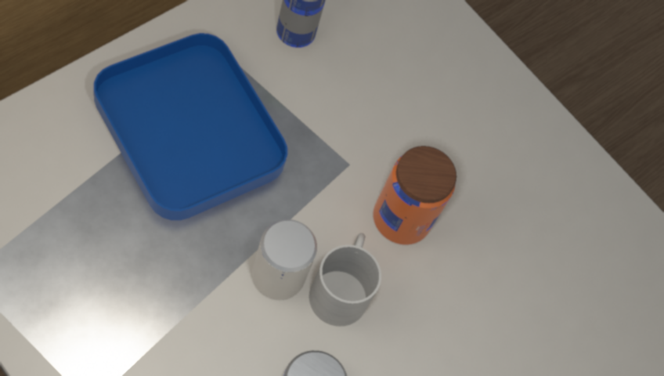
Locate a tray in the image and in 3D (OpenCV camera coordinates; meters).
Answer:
(189, 125), at (-0.206, -0.090, 1.550)

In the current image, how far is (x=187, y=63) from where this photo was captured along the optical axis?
1.596 metres

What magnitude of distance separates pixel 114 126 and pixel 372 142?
37.8 centimetres

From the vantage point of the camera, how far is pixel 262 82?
5.276 feet

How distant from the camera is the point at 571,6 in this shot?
2975mm

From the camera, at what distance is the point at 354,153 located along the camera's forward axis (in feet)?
5.187

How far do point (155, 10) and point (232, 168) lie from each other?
76.6 cm

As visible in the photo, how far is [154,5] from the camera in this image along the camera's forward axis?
2.166m

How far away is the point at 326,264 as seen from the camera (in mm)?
1443

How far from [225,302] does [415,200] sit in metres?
0.292

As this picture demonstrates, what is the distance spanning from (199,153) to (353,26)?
1.114 ft

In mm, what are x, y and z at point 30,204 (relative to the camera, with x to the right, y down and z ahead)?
(-412, 22, 1458)

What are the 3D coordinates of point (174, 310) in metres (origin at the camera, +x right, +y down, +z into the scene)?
(-0.210, 0.163, 1.426)

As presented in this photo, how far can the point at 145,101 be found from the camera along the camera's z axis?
61.23 inches

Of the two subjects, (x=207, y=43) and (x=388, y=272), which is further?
(x=207, y=43)

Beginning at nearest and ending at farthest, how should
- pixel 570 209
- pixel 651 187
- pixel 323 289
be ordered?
pixel 323 289, pixel 570 209, pixel 651 187

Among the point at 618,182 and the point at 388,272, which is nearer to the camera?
the point at 388,272

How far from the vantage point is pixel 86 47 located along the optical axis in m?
2.119

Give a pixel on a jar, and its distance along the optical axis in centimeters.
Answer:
(414, 195), 139.8 centimeters
